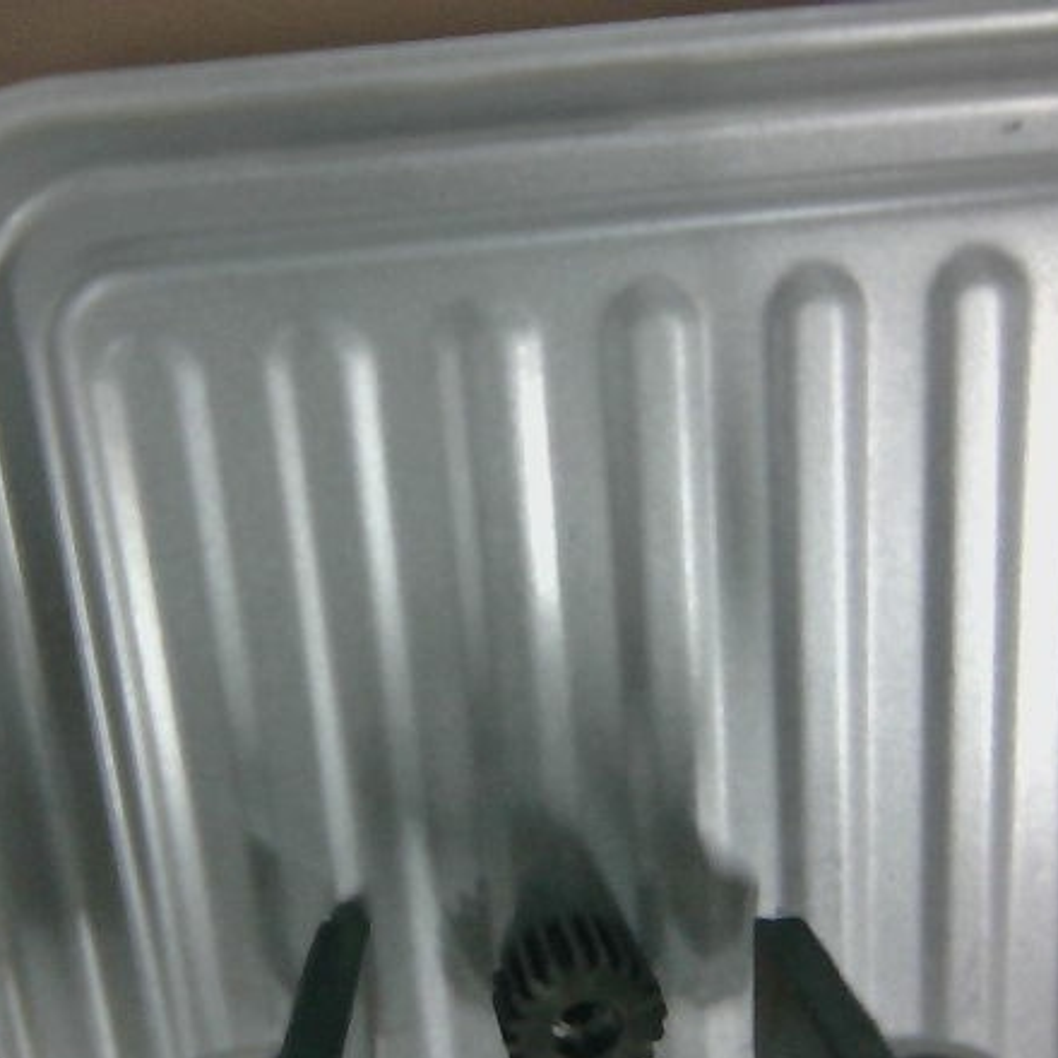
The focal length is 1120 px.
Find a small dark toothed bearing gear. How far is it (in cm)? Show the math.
Position in the image: (578, 991)
Edges: (500, 1030), (655, 979)
Apparent span = sqrt((655 - 500)^2 + (1030 - 979)^2) = 163 px
Physical span ≈ 2.1 cm
Depth = focal length * physical span / apparent span = 1120 * 2.1 / 163 = 14.4 cm
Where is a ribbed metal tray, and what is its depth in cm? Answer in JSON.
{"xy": [674, 446], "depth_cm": 14.1}
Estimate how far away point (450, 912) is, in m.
0.155
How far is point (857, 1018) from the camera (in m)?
0.125
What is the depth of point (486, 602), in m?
0.145
